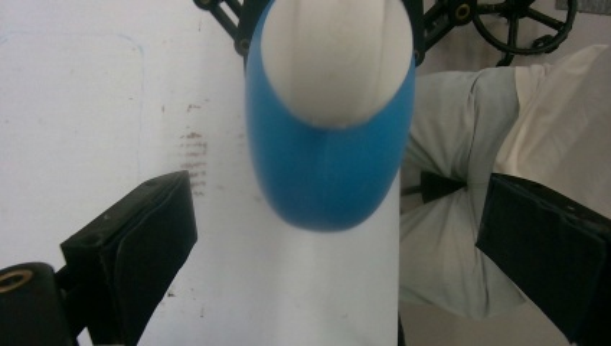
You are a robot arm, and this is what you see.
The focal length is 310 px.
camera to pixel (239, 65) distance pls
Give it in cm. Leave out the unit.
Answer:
36.5
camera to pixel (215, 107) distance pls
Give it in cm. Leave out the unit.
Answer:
36.2
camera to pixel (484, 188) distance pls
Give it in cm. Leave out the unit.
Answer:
48.3
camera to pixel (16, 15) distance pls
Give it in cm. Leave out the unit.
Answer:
36.1
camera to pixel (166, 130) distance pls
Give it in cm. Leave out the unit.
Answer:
35.9
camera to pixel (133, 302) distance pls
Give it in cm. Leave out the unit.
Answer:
6.6
